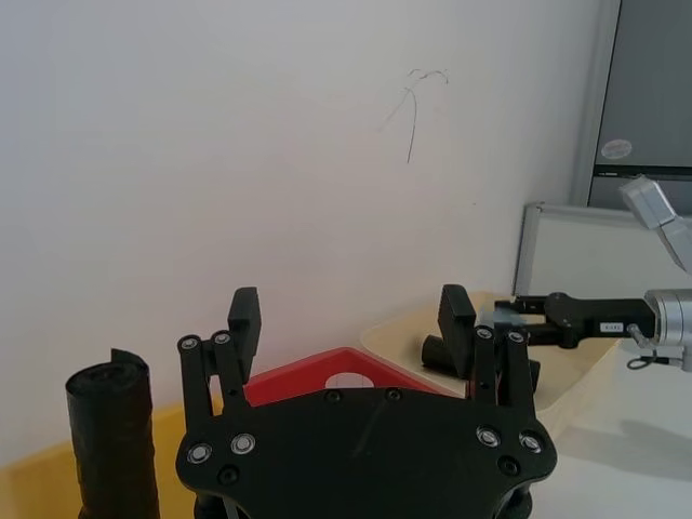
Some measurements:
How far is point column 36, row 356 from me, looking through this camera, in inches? 13.8 in
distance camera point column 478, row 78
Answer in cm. 77.7 cm
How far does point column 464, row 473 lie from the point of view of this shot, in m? 0.105 m
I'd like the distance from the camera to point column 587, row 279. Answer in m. 0.902 m
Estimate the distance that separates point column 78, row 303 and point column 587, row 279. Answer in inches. 36.2 in
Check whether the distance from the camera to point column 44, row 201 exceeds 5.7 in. yep
